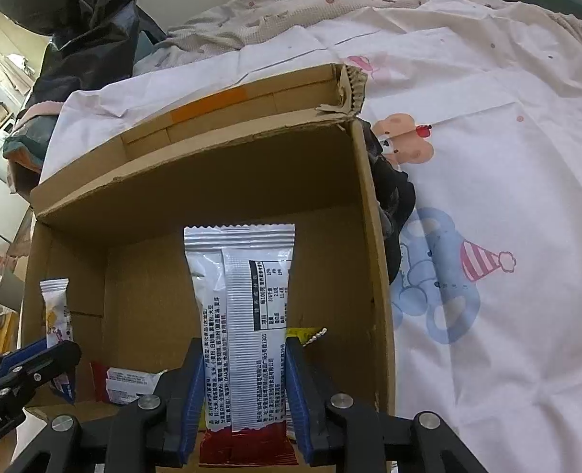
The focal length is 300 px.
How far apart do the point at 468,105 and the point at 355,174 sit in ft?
0.812

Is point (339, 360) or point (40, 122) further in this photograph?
point (40, 122)

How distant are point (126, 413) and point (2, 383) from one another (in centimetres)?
11.1

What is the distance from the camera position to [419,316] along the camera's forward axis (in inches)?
8.23

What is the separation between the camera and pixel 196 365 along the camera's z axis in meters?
0.088

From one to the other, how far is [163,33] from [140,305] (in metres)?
1.389

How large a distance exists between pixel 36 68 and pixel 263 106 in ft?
11.262

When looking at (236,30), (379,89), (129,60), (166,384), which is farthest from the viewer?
(236,30)

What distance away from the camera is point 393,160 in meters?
0.302

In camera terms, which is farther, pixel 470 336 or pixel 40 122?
pixel 40 122

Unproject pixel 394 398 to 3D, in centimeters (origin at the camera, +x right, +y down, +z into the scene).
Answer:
(4.4, 6.2, 10.0)

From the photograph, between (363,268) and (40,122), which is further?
(40,122)

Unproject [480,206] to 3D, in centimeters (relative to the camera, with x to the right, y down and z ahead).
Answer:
(17.5, -3.3, 23.0)

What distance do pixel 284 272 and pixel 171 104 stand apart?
51.9 centimetres

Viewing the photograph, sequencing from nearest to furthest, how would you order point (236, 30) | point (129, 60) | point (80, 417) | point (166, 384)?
1. point (166, 384)
2. point (80, 417)
3. point (129, 60)
4. point (236, 30)

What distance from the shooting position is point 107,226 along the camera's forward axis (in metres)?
0.236

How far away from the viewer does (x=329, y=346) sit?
20.1 cm

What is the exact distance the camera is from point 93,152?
289 millimetres

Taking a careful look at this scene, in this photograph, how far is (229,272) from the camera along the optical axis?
0.110m

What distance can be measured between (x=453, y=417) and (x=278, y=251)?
0.549ft

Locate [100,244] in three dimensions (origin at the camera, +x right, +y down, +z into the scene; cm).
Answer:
(-20.7, 0.4, 27.5)

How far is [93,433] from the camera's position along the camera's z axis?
2.08 inches

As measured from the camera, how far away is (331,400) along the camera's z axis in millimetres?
74
